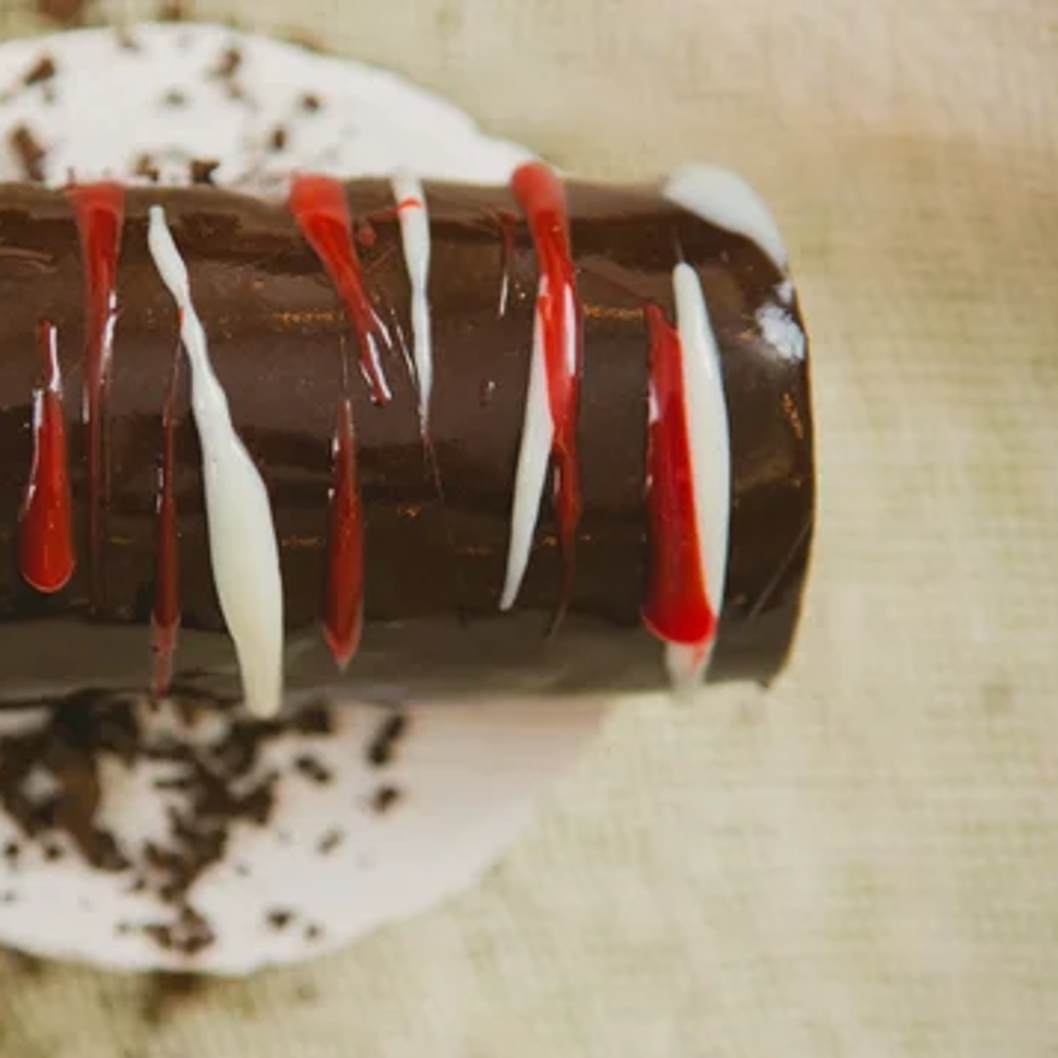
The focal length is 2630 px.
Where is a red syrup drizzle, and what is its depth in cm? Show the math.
Pixel: (558, 339)
Edges: (534, 161), (558, 611)
Size in the image = √((558 − 534)² + (611 − 161)²) = 451 px
Real size ≈ 7.9 cm
Depth = focal length × real size ÷ size in the image = 2630 × 7.9 ÷ 451 = 46.1 cm
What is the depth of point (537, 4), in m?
0.590
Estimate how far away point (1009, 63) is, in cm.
60.0
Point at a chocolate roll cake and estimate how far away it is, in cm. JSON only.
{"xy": [185, 440], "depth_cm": 45.2}
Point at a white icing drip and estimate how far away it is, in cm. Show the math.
Pixel: (229, 502)
Edges: (158, 205), (277, 709)
Size in the image = √((277 − 158)² + (709 − 205)²) = 518 px
Real size ≈ 9.0 cm
Depth = focal length × real size ÷ size in the image = 2630 × 9.0 ÷ 518 = 45.7 cm
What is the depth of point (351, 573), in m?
0.462
